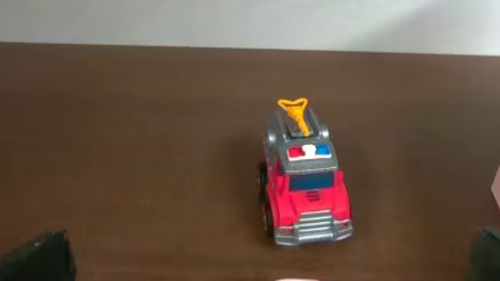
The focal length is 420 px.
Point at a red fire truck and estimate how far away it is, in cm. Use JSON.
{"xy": [302, 190], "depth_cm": 29.7}
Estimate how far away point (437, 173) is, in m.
0.376
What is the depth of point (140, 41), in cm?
63.6
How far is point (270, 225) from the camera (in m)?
0.303
